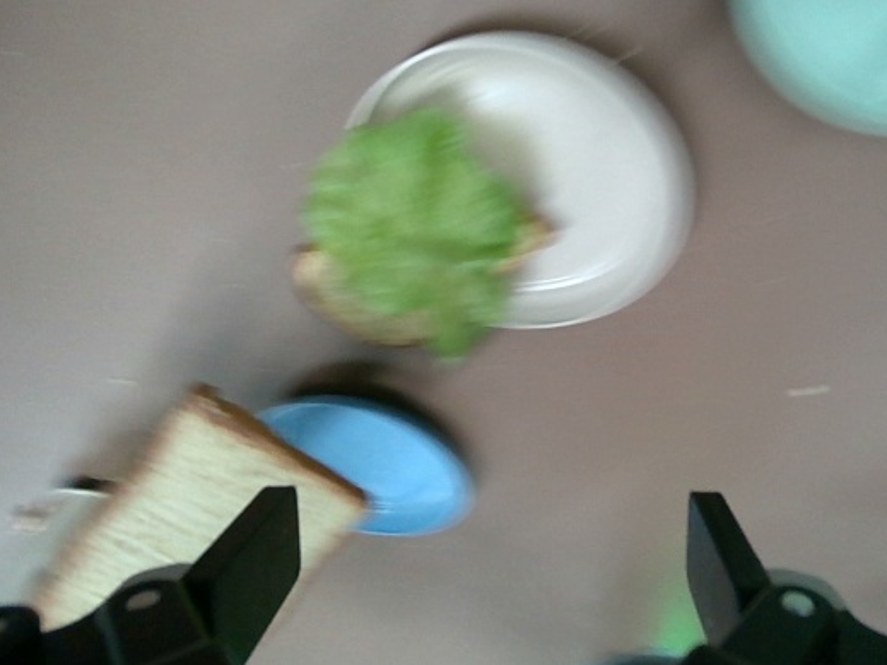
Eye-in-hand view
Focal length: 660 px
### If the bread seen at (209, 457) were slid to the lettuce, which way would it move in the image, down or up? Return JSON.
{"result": "up"}

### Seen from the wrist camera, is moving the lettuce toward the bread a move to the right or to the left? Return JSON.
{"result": "left"}

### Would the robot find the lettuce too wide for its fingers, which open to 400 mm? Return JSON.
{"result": false}

